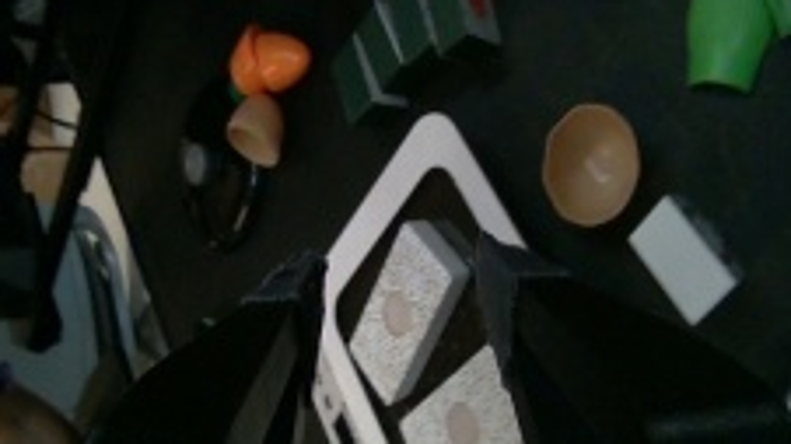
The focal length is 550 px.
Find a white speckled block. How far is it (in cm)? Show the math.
Position in the image: (421, 277)
Opposite edges: (371, 295), (443, 331)
Apparent span = √((443 − 371)² + (331 − 295)²) = 80 px
Actual span ≈ 4.3 cm
Depth = focal length × actual span / apparent span = 550 × 4.3 / 80 = 29.6 cm
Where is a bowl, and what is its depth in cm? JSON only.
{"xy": [589, 166], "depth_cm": 27.3}
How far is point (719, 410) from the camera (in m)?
0.072
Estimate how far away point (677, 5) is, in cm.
25.7
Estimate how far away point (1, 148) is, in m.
0.767
